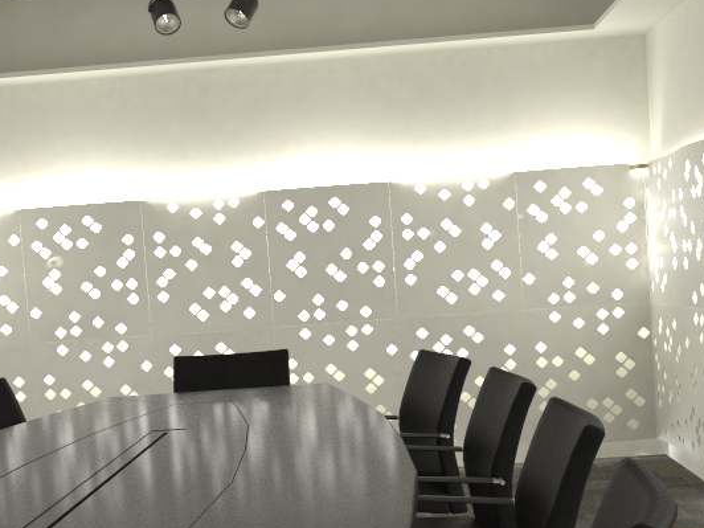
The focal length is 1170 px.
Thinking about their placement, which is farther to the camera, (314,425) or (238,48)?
(238,48)

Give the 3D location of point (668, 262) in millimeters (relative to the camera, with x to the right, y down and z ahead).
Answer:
(1373, -3, 5148)

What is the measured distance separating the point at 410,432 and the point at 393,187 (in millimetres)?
2168

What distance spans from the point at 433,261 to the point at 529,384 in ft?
9.82

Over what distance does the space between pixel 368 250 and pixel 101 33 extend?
1685 millimetres

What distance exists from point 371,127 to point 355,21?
509 millimetres

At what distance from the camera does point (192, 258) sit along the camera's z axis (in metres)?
5.64

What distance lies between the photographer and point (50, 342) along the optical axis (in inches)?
223

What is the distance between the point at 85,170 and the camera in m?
5.79

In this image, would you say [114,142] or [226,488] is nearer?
[226,488]

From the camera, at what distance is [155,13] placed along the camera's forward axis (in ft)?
13.4

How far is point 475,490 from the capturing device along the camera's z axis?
2947 mm

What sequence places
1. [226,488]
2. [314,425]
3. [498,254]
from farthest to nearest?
1. [498,254]
2. [314,425]
3. [226,488]

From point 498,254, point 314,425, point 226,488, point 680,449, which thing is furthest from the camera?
point 498,254

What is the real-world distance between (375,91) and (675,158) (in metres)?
1.51

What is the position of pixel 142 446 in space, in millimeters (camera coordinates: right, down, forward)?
(-491, 427, 2712)

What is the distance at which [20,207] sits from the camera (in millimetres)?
5797

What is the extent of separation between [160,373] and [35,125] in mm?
1376

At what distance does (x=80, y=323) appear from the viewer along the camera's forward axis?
5.67 metres

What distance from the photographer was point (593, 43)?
18.8 ft

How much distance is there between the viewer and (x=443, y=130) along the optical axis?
226 inches

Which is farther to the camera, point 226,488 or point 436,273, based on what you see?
point 436,273

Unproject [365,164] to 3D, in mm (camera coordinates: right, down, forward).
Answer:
(66, -479, 5753)
